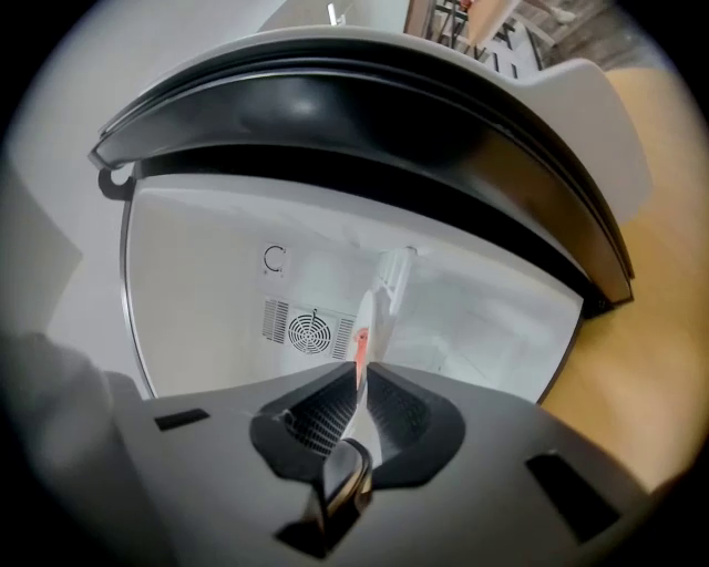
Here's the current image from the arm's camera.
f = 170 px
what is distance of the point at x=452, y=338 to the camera 10.7 inches
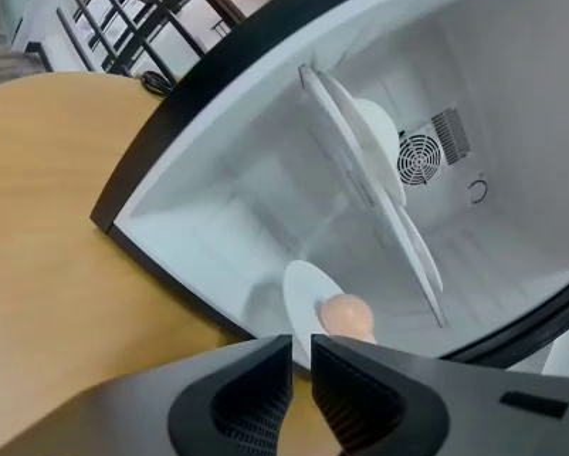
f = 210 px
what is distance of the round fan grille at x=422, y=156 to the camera 11.0 inches
